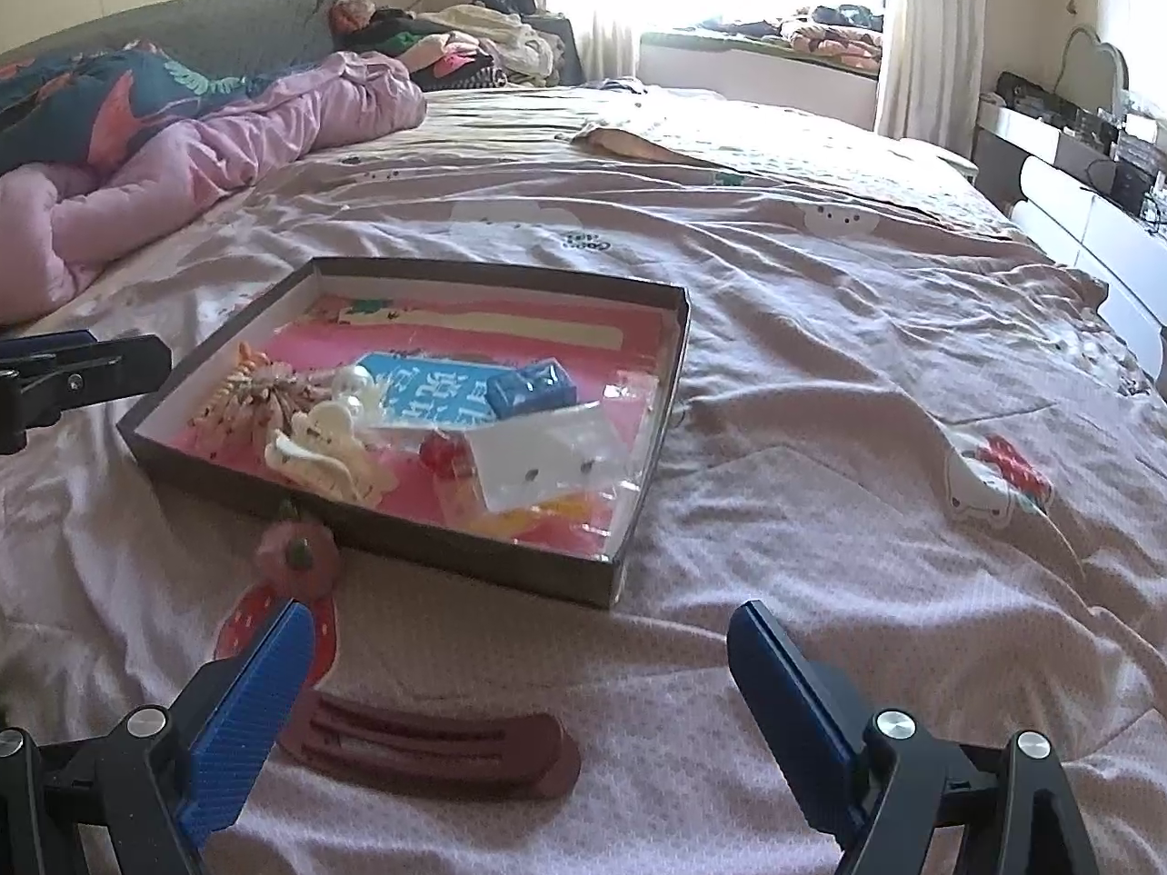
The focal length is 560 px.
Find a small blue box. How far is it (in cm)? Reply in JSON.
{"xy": [531, 387], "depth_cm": 29.0}
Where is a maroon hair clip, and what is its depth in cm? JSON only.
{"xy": [434, 752], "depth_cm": 17.2}
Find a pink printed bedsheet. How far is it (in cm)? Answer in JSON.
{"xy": [843, 424], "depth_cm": 27.5}
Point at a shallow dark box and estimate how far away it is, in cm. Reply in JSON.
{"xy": [381, 534], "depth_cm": 22.7}
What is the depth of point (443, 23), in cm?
189.1
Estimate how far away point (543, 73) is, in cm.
198.5
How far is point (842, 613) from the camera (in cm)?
18.8
